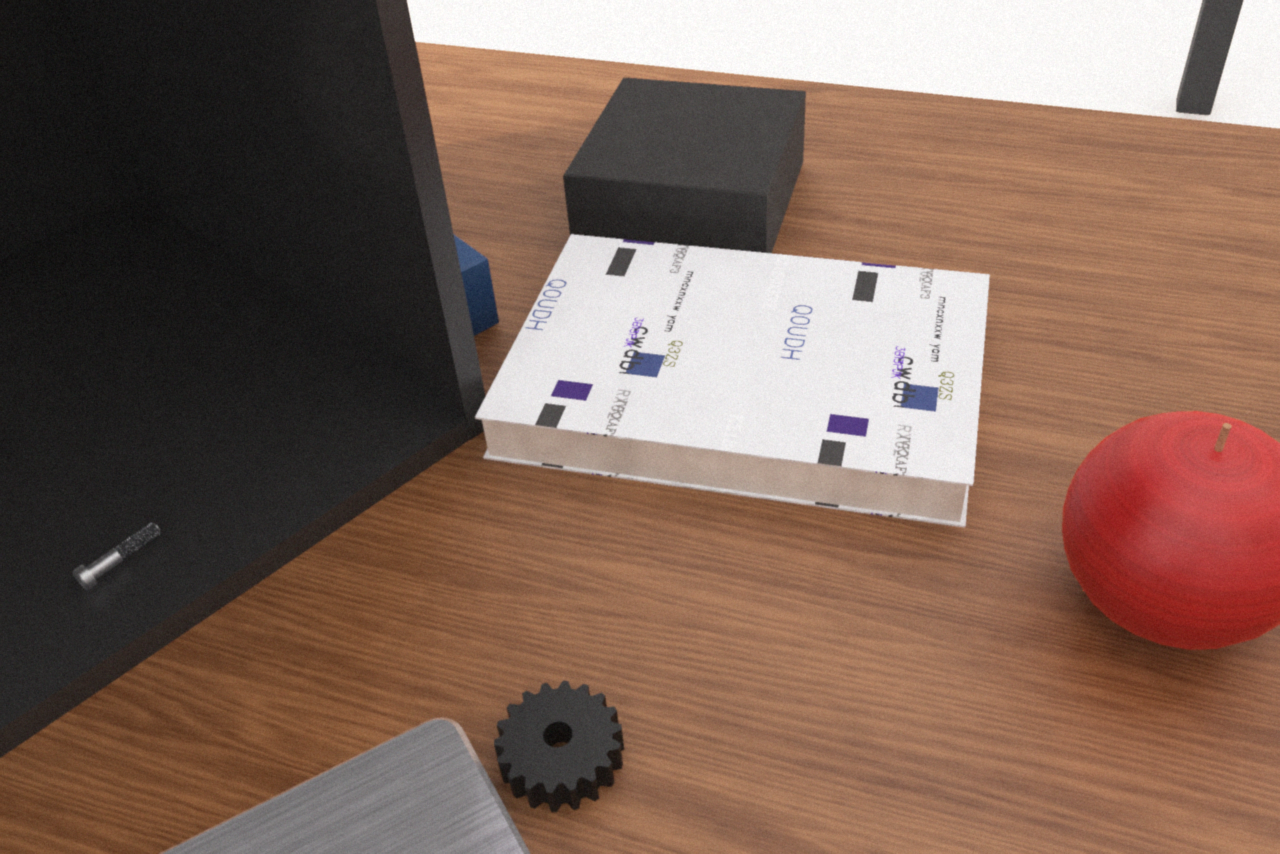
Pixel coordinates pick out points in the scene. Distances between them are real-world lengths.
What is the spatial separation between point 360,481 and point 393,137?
0.140m

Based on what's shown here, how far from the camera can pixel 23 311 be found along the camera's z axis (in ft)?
1.901

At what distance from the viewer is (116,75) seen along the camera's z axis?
1.916ft

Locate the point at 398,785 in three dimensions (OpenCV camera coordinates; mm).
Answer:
(-76, 113, 375)

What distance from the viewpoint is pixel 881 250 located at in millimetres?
594

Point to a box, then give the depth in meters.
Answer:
[689, 165], 0.580 meters

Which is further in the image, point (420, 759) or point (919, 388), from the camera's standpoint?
point (919, 388)

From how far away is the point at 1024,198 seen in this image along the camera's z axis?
0.620m

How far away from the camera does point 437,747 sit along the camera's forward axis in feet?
1.262

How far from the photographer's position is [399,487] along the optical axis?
1.610ft

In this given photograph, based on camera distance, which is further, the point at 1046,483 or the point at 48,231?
the point at 48,231

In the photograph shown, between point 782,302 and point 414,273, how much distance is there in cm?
16.5

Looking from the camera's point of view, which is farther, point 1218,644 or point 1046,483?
point 1046,483

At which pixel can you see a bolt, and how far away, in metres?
(114, 556), 0.447 metres

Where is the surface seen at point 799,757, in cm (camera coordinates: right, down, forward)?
(5.2, 10.8, 38.8)

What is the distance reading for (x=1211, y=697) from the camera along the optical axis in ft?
1.295

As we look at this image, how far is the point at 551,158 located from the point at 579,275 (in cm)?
15.4

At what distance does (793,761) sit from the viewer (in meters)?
0.387

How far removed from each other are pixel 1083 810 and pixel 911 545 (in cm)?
11.6
